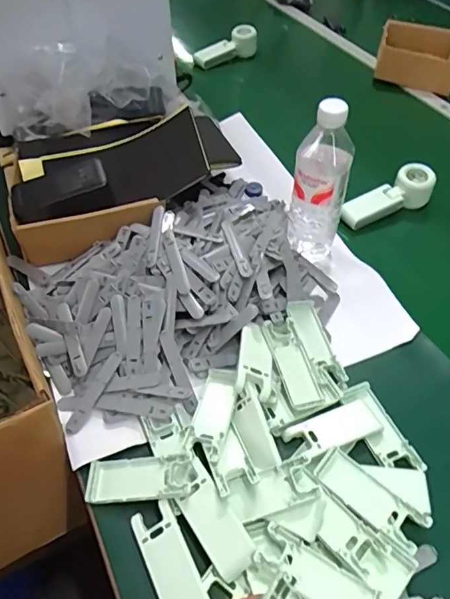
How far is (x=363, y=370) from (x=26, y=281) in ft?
1.45

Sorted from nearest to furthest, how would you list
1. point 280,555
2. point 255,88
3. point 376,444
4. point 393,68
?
point 280,555 < point 376,444 < point 393,68 < point 255,88

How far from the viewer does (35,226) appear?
617 millimetres

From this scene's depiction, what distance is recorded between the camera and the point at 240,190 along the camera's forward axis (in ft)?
2.58

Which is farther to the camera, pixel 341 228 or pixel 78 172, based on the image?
pixel 341 228

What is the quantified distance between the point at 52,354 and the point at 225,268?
22.5 cm

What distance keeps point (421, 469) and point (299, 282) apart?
0.26 meters

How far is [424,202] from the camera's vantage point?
0.80 metres

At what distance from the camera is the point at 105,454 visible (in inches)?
19.89

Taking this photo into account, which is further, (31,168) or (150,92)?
(150,92)

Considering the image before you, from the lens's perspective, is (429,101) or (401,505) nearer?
(401,505)

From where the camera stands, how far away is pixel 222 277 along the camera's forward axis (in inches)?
22.73

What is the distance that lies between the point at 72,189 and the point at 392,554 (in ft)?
1.84

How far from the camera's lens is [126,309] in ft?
1.86

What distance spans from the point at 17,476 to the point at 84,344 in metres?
0.15

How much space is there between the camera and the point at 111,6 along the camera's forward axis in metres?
0.69

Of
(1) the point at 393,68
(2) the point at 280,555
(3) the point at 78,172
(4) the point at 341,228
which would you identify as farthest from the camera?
(1) the point at 393,68

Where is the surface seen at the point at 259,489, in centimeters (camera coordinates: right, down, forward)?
(3.2, 17.8, 47.0)

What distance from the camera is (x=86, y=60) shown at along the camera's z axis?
702mm

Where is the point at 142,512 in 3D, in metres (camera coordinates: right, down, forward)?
(-0.077, 0.199, 0.468)

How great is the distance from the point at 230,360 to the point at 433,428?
230mm

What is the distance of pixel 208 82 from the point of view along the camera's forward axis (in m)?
1.19

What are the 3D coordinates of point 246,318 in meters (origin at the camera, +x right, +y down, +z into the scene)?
(0.025, 0.022, 0.574)
